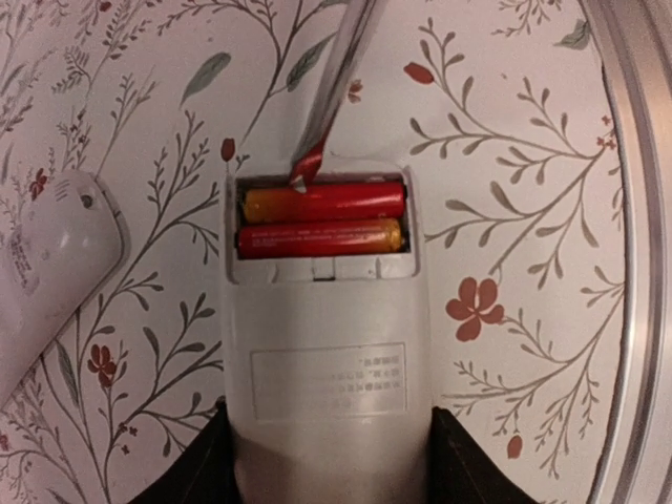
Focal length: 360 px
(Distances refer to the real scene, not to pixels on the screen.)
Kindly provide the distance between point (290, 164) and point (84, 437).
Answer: 13.4 cm
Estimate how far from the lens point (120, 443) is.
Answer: 10.6 cm
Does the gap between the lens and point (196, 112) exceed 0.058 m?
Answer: yes
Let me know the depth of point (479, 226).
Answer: 10.3 cm
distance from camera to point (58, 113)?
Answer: 12.8 cm
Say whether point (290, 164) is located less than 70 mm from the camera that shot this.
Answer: no
